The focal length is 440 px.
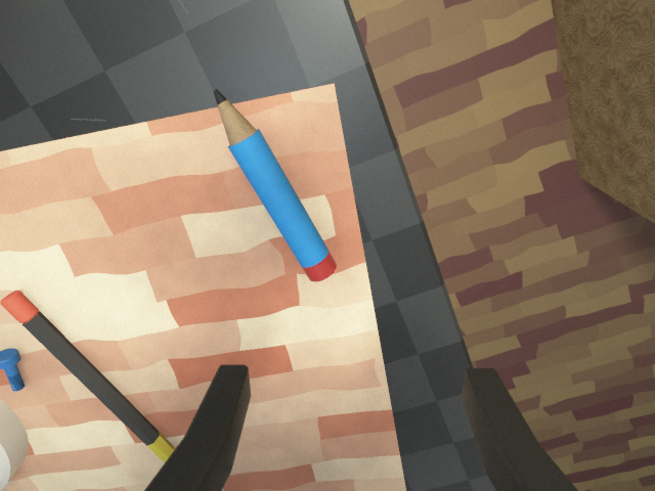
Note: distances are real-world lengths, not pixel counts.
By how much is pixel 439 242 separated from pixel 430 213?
6.8 centimetres

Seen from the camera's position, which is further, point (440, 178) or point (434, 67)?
point (440, 178)

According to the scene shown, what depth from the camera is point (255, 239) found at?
20.6 centimetres

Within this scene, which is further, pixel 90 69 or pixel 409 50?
pixel 409 50

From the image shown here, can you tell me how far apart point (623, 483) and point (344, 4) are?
1486 millimetres

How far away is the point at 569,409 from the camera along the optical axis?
3.505ft

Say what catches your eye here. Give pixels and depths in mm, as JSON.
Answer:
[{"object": "pencil", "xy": [86, 372], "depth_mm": 234}, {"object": "marker", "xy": [275, 192], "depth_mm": 181}, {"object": "bolt", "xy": [11, 367], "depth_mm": 234}]

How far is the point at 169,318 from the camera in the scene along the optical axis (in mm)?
227

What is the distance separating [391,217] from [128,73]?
4.92 inches

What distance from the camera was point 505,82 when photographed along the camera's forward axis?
738 mm

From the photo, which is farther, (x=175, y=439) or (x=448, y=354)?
(x=175, y=439)

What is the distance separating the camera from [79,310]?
0.740 ft

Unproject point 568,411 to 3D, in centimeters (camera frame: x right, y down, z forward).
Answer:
(58.7, 40.5, 107.1)

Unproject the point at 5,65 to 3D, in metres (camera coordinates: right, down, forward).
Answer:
(-0.128, -0.071, 0.175)

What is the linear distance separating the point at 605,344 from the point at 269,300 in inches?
39.96

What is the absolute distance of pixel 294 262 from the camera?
0.21m

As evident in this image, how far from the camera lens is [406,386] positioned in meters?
0.25

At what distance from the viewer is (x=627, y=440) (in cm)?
111.2
